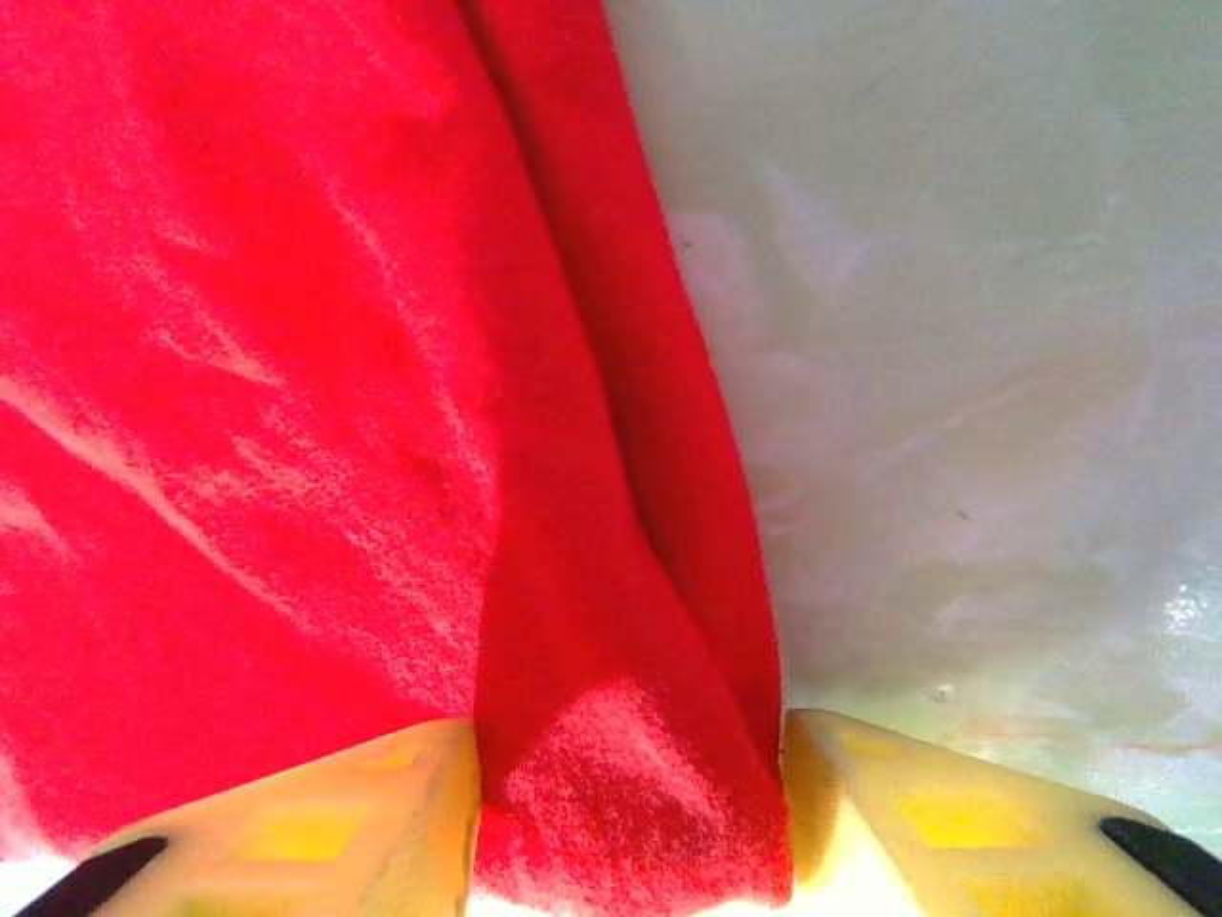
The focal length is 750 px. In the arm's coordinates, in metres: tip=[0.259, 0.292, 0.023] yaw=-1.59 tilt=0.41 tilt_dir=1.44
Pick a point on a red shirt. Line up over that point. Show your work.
Red shirt: pixel (249, 383)
Spot straight below the gripper: (630, 751)
Offset right in the picture ~ -0.054 m
Offset up in the picture ~ 0.043 m
Picture right, in the arm's axes = (cos(yaw), sin(yaw)) = (cos(-1.59), sin(-1.59)) = (-0.019, -1.000)
Picture up, in the arm's axes = (-sin(yaw), cos(yaw)) = (1.000, -0.019)
Move = offset right * picture right + offset up * picture up = -0.054 * (-0.019, -1.000) + 0.043 * (1.000, -0.019) = (0.044, 0.053) m
New position = tip + move = (0.259, 0.292) + (0.044, 0.053) = (0.303, 0.345) m
Length of the move = sqrt(0.044**2 + 0.053**2) = 0.069 m
Lined up already (within 0.02 m)? 0.069 >= 0.02, so no
